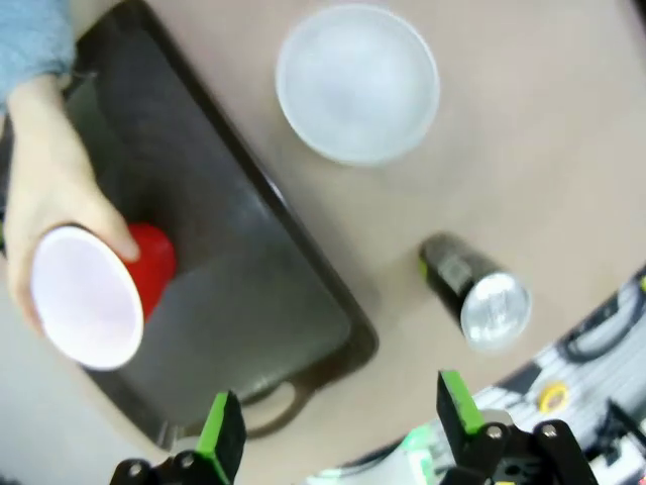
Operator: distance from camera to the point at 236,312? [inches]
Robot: 12.9 inches, roughly.
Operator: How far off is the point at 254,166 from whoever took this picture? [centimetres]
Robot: I'd estimate 28.7 centimetres.
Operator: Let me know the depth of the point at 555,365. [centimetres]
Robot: Estimated at 57.9 centimetres.
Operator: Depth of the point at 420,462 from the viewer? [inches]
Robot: I'd estimate 23.1 inches.
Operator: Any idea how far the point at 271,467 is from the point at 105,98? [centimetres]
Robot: Looks like 43.4 centimetres.
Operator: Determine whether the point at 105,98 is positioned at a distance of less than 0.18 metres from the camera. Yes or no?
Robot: No
